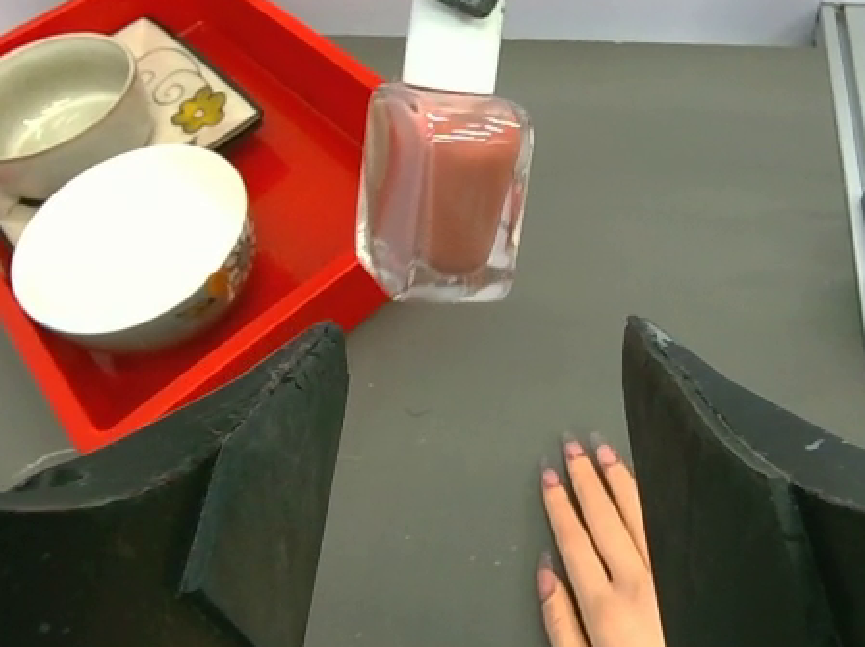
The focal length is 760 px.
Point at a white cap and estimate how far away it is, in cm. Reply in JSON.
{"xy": [451, 64], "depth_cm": 12.2}
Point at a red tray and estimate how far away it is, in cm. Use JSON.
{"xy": [259, 6], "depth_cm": 63.3}
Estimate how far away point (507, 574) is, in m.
0.406
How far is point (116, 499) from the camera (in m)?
0.065
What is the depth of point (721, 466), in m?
0.084
